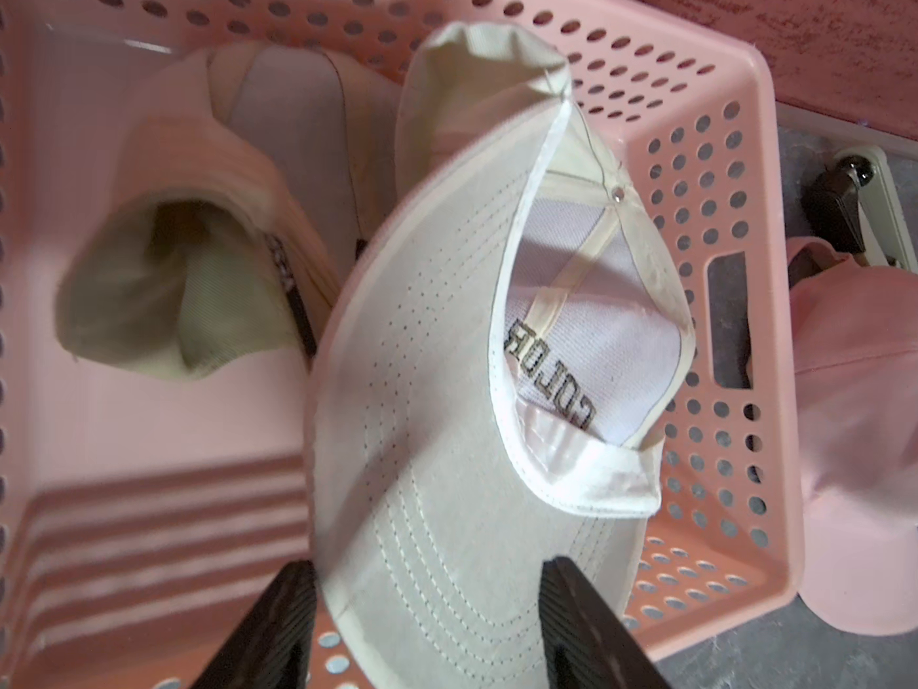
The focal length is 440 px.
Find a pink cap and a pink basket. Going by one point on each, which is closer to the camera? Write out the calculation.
Pink cap: pixel (911, 429), depth ≈ 26.2 cm
Pink basket: pixel (33, 588), depth ≈ 16.2 cm
Compare the depths: 16.2 < 26.2
Closer: pink basket
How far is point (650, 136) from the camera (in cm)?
27.4
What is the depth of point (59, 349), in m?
0.169
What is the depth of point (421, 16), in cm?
19.0
